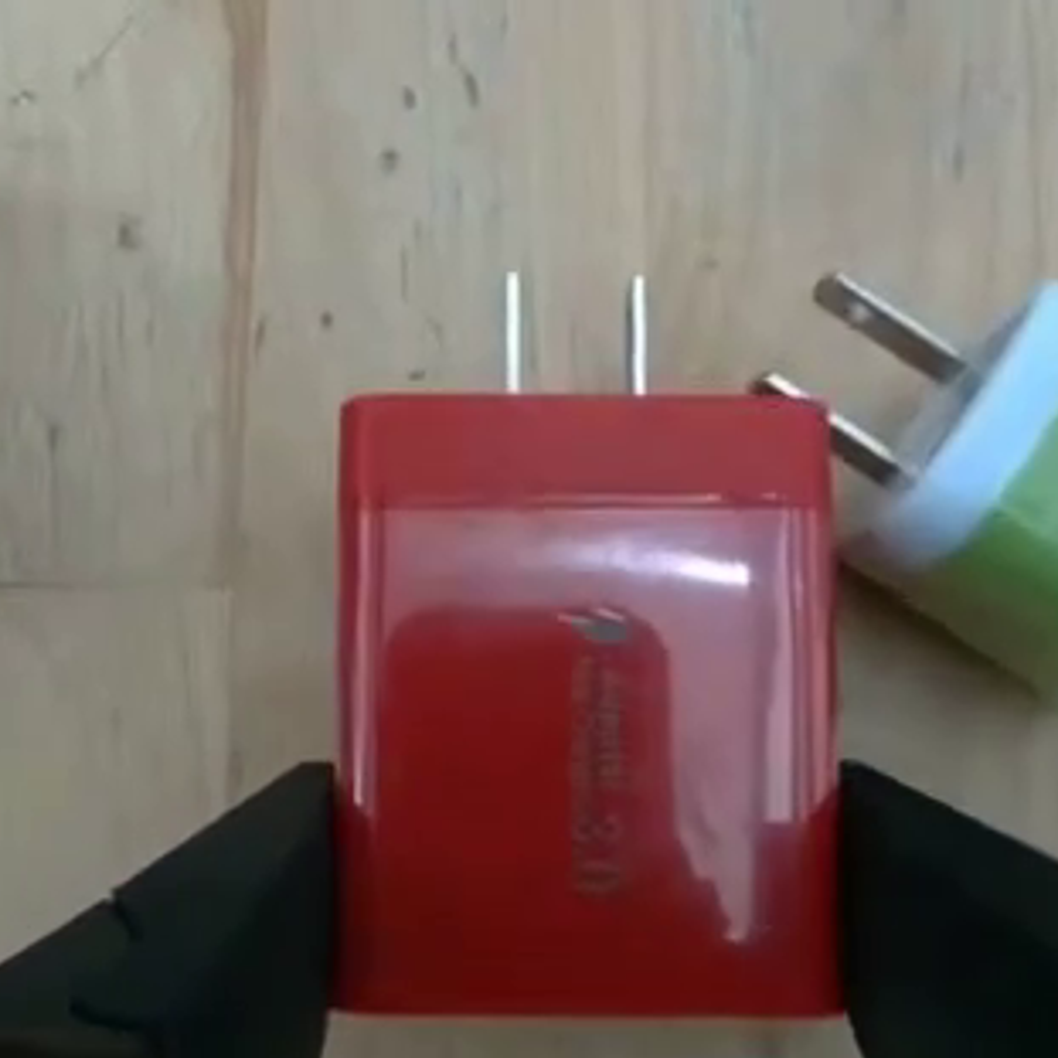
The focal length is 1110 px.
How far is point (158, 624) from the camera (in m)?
0.12
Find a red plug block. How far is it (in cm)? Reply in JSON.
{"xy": [586, 532], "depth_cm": 9.6}
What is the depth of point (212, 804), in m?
0.12
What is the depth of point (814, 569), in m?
0.10
